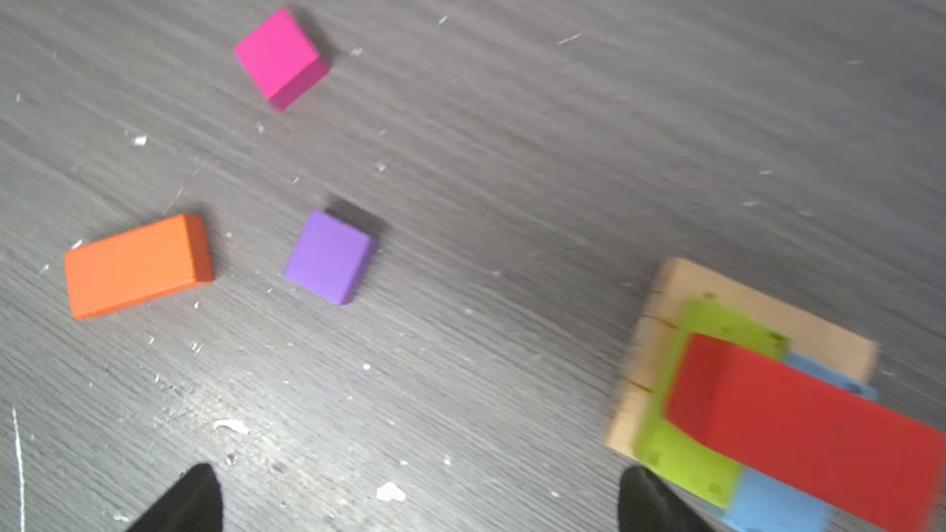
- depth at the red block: 128 mm
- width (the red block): 28 mm
